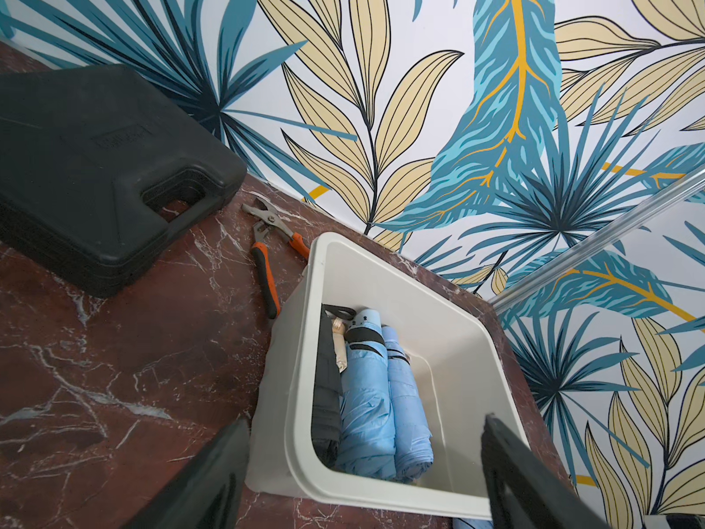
- sideways move needed to align with the storage box at pixel (447, 342)?
- Right: 12.6 centimeters.
- How much more must the gripper move forward for its fingers to be level with the storage box at pixel (447, 342)?
- 28.1 centimeters.
